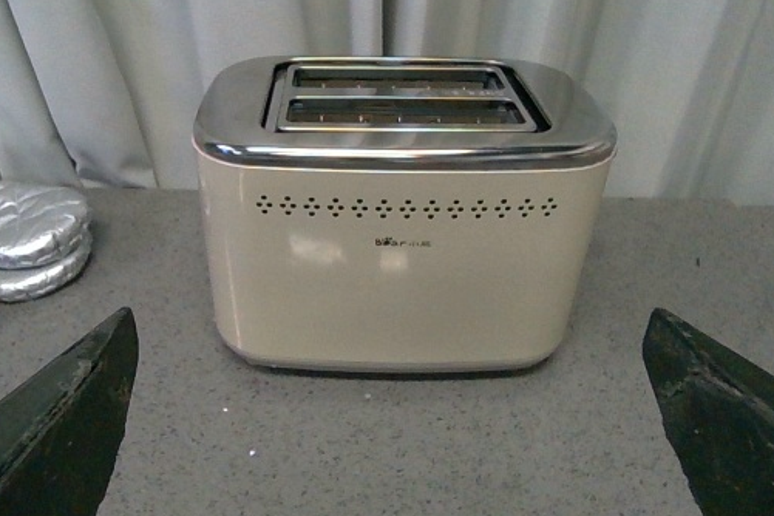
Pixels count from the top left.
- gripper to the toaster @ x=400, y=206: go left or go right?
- Right
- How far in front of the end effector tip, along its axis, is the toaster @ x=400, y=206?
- 214 mm
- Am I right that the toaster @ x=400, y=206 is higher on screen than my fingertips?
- Yes
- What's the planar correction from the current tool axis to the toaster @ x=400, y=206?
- 31 mm to the right and 110 mm down
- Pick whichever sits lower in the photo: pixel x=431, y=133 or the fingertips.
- The fingertips
